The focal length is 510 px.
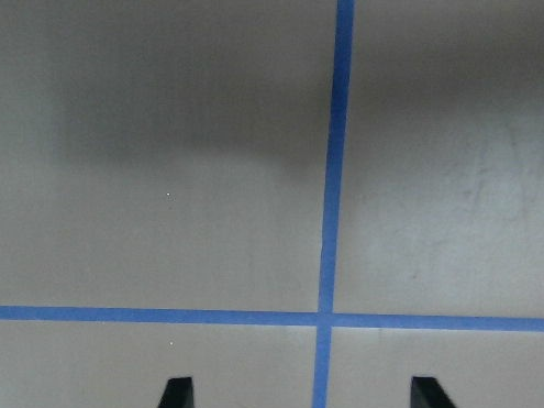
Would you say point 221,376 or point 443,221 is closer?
point 443,221

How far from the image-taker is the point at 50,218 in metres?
0.320

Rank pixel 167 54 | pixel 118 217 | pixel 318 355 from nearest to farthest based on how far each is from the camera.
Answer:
1. pixel 167 54
2. pixel 118 217
3. pixel 318 355

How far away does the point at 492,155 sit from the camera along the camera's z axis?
0.316m

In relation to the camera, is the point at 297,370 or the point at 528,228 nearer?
the point at 528,228

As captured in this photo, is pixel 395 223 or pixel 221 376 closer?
pixel 395 223

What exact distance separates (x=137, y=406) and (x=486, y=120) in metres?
0.300

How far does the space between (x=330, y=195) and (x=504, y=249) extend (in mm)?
121

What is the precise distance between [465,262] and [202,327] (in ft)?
0.589

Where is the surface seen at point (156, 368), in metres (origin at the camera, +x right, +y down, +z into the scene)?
(-0.080, 0.114, 0.349)

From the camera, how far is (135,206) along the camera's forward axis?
32.0cm

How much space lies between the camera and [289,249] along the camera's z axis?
1.080ft

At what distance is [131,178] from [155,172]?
16mm

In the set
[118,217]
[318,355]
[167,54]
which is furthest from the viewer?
[318,355]

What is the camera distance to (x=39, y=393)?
351mm

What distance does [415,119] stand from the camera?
30.9 centimetres

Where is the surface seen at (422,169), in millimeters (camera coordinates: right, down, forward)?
(94, -21, 317)

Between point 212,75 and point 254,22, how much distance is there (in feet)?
0.126

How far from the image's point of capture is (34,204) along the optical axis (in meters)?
0.317

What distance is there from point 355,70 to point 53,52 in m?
0.176

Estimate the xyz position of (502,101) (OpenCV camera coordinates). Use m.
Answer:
(0.139, -0.061, 0.307)

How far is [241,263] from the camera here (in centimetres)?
33.1

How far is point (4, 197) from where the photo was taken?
0.316 metres
